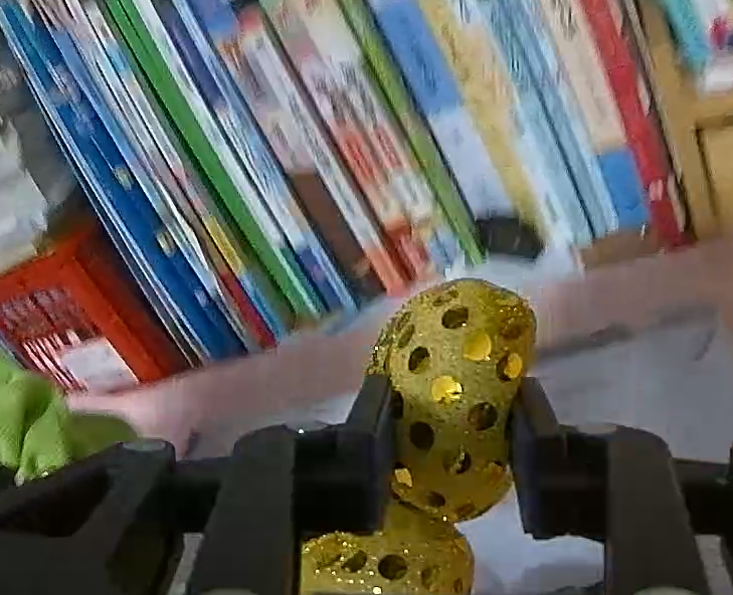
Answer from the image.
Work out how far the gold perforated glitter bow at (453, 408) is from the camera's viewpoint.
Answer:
129 millimetres
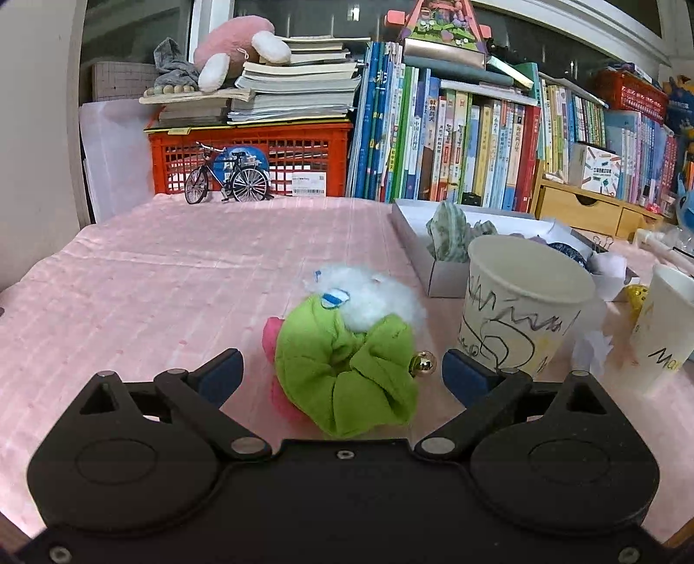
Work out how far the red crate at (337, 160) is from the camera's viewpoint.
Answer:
517 millimetres
